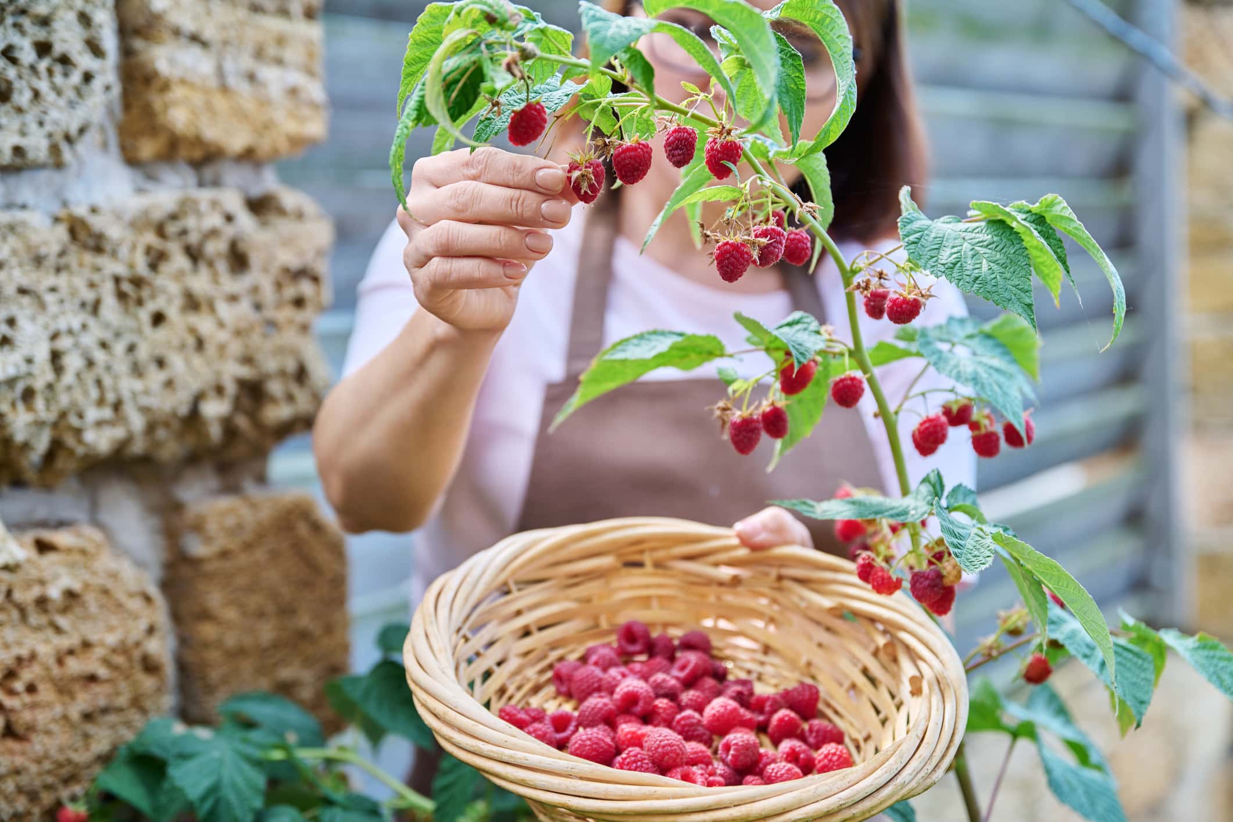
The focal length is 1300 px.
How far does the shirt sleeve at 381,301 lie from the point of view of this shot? 938mm
